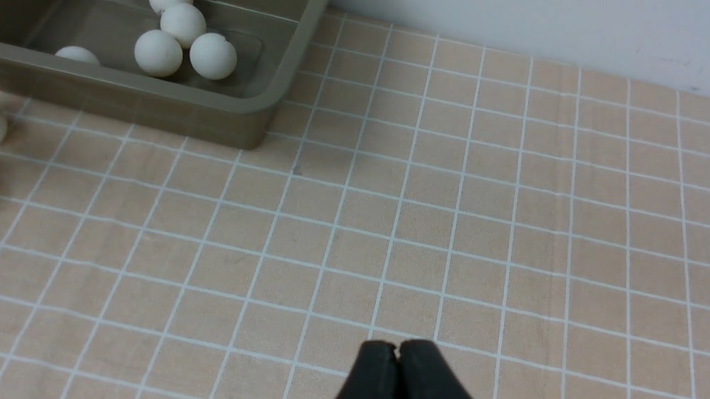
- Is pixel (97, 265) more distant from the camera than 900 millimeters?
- no
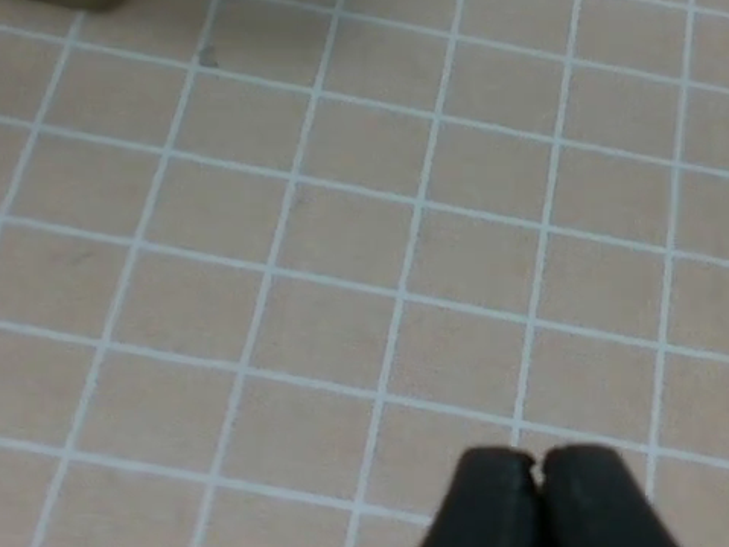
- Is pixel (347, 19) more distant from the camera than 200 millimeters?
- yes
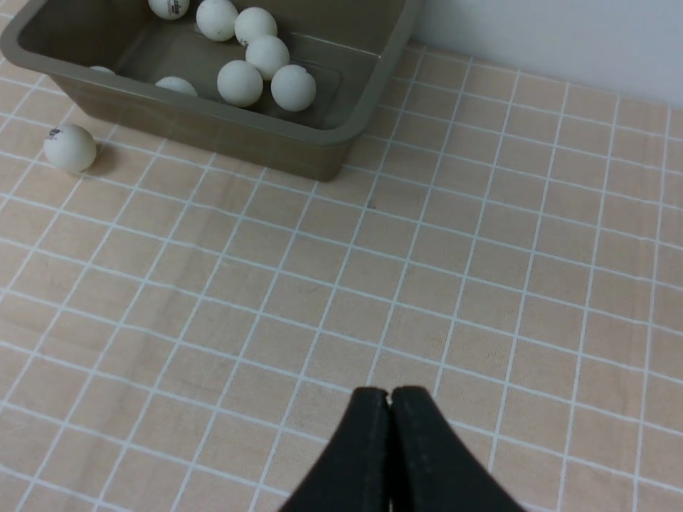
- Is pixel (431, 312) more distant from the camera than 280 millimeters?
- yes
